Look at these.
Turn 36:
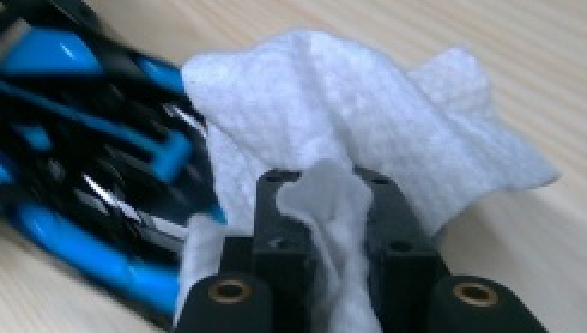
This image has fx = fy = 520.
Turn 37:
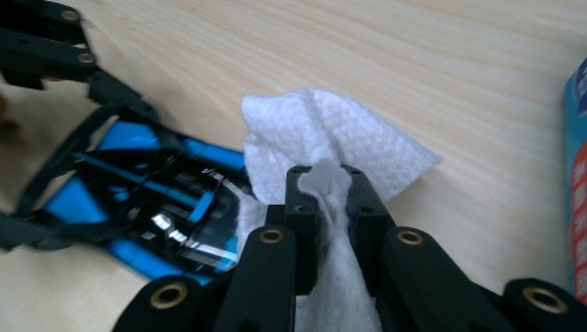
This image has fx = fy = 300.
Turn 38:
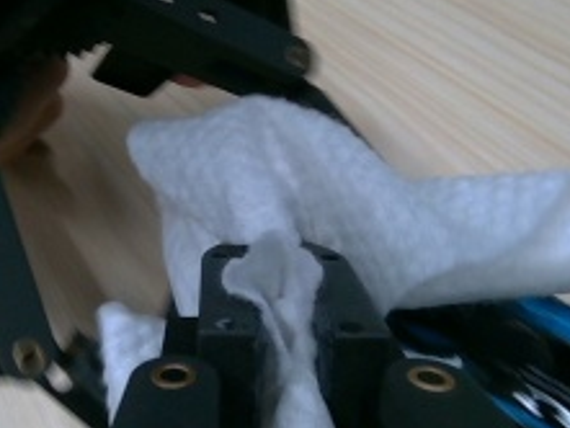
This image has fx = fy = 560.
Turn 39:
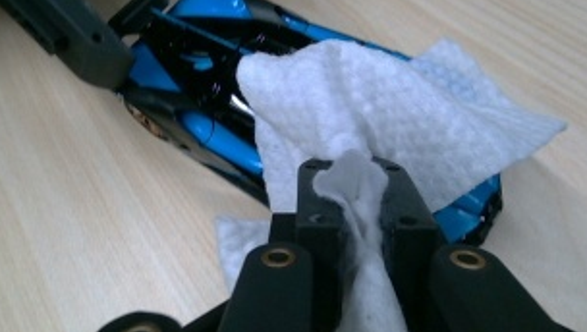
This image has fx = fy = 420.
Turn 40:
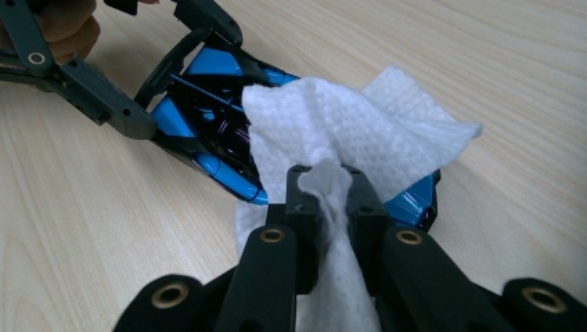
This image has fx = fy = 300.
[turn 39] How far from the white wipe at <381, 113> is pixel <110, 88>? 0.096 m
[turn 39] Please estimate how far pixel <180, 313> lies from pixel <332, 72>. 0.090 m
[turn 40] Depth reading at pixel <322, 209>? 0.081 m
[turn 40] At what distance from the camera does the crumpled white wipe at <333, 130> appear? 0.092 m
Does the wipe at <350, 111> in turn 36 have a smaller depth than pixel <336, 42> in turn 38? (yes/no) yes
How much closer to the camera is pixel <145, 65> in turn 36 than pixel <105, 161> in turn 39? 0.025 m
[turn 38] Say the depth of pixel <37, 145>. 0.195 m
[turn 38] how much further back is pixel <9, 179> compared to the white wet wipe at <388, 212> 0.097 m
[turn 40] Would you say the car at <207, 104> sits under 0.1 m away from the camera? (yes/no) no
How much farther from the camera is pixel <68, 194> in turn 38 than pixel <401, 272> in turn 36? 0.107 m
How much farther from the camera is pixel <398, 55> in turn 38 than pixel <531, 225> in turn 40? 0.077 m
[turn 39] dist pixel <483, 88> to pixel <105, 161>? 0.140 m
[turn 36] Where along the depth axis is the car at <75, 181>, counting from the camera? 0.126 m
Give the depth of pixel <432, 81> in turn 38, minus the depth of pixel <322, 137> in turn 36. 0.100 m
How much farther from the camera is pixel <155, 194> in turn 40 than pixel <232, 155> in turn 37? 0.035 m
